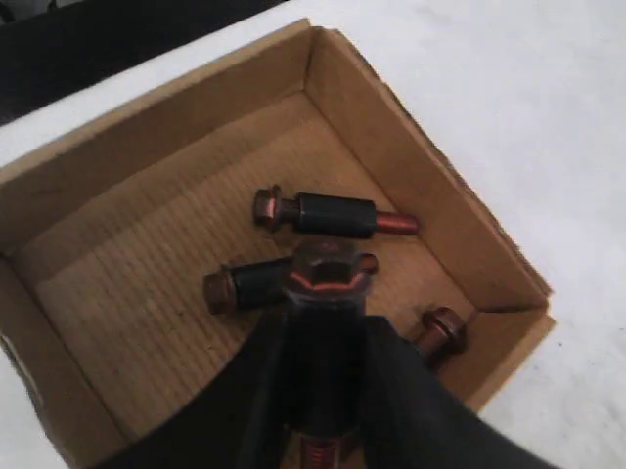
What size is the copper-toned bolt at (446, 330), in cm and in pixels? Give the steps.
Physical span: about 2.1 cm
Edge pixels: (417, 339), (465, 325)
Span in pixels = sqrt((465 - 417)^2 + (339 - 325)^2) = 50 px
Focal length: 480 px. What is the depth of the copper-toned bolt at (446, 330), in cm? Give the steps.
Distance = focal length * physical span / span in pixels = 480 * 2.1 / 50 = 20.2 cm
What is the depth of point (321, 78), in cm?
22.5
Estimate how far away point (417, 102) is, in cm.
25.6
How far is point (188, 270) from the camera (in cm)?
19.8
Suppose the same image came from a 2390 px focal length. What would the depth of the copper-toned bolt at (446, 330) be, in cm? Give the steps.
Distance = focal length * physical span / span in pixels = 2390 * 2.1 / 50 = 100.4 cm
